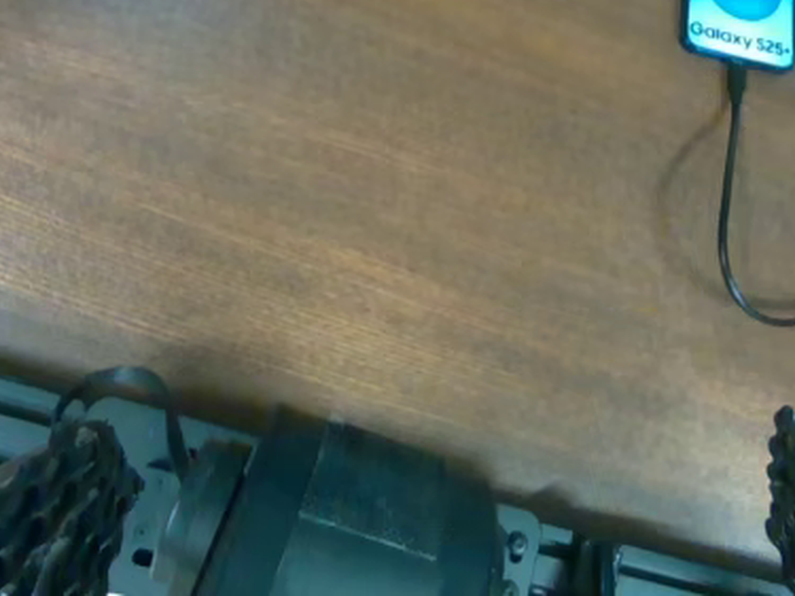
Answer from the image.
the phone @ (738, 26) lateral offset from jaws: Right: 17.4 centimeters
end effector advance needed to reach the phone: 36.0 centimeters
